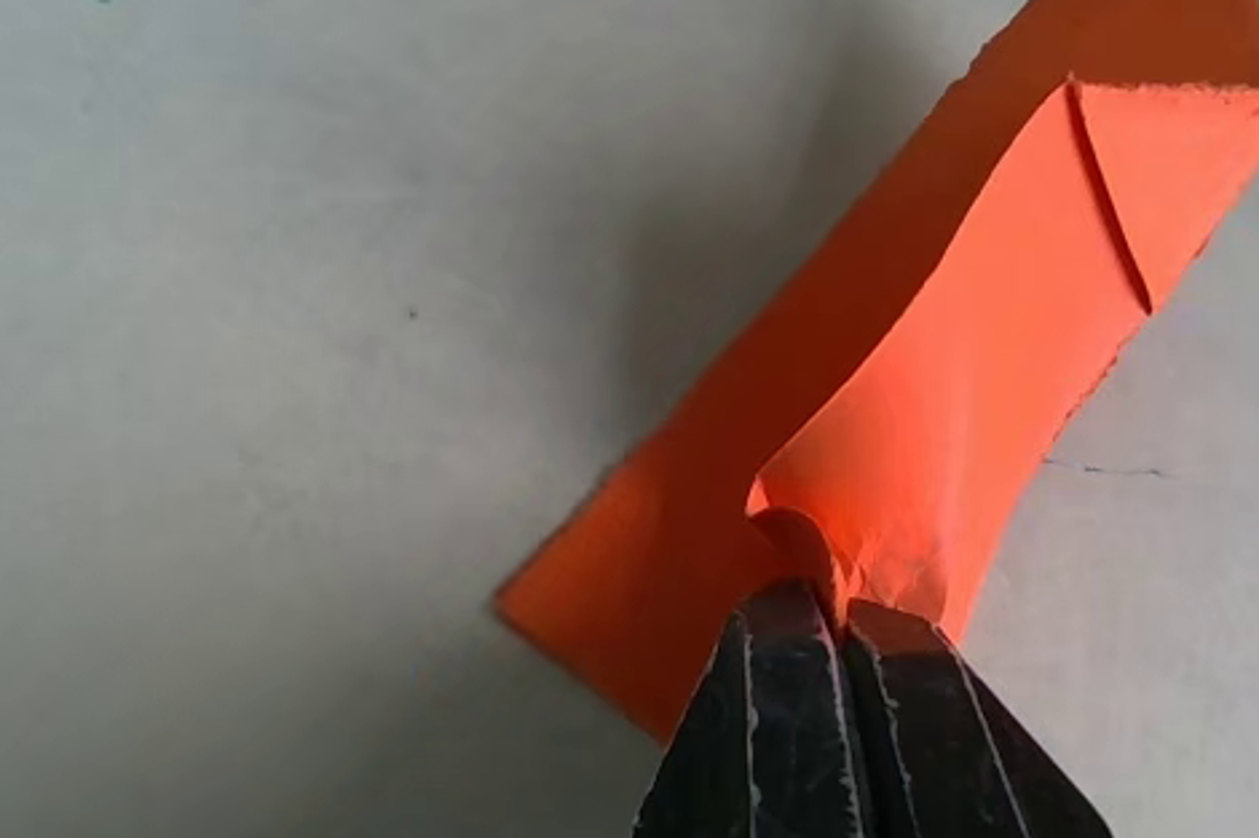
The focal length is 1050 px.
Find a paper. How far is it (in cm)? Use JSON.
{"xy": [855, 451], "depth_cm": 10.4}
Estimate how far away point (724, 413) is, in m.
0.115
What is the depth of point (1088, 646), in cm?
12.1
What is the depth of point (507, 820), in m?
0.087
